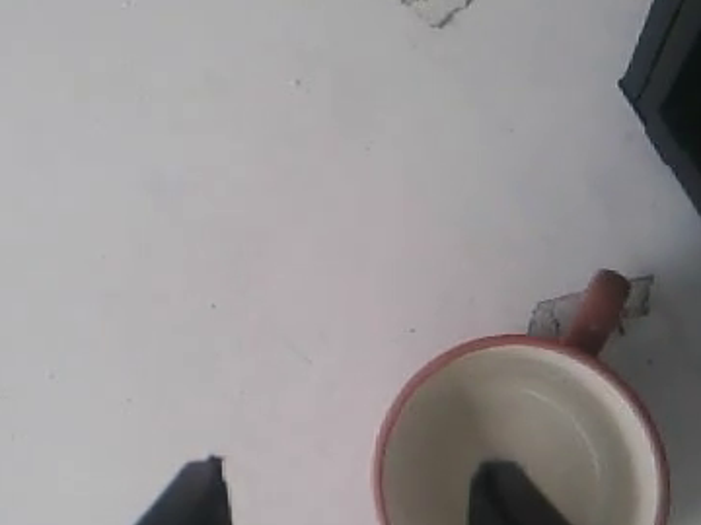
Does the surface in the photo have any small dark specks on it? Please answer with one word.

Yes

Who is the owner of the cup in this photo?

The photo does not show who owns the cup.

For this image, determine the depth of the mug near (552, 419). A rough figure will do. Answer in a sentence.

I'd say 35 cm.

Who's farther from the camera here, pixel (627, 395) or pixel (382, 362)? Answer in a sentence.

The farther one is pixel (382, 362).

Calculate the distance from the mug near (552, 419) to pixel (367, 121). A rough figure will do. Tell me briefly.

Roughly 14 cm.

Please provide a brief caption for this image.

Red-rimmed mug on a white surface

